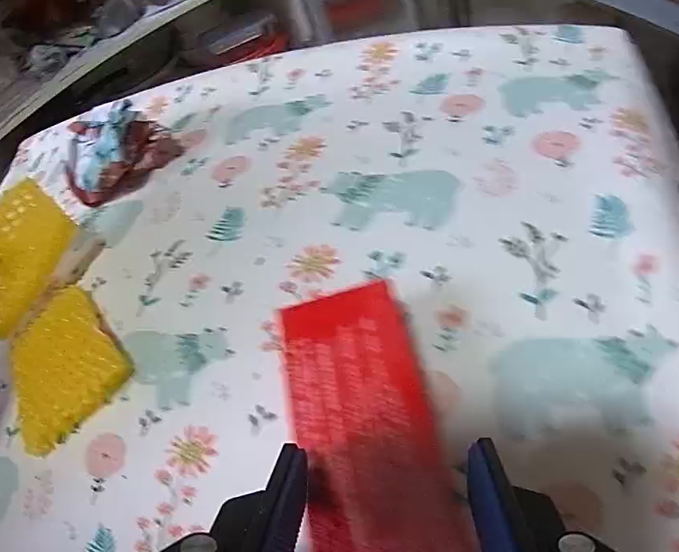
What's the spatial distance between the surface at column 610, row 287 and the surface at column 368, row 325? 9.6 centimeters
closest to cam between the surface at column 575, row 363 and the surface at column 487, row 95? the surface at column 575, row 363
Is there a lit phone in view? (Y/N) N
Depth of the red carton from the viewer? 10.6 centimeters
